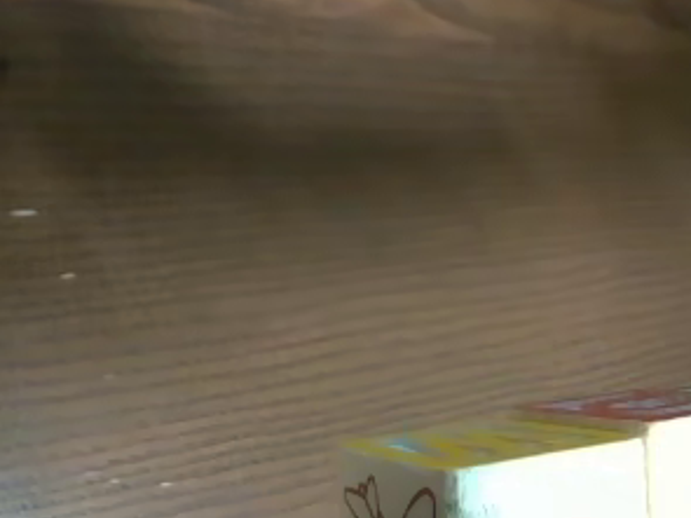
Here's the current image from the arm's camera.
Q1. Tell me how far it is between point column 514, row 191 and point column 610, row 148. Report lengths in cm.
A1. 5.9

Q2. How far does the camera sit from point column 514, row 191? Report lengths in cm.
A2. 27.1

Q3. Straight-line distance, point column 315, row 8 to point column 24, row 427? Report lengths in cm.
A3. 14.3

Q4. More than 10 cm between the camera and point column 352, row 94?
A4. Yes.

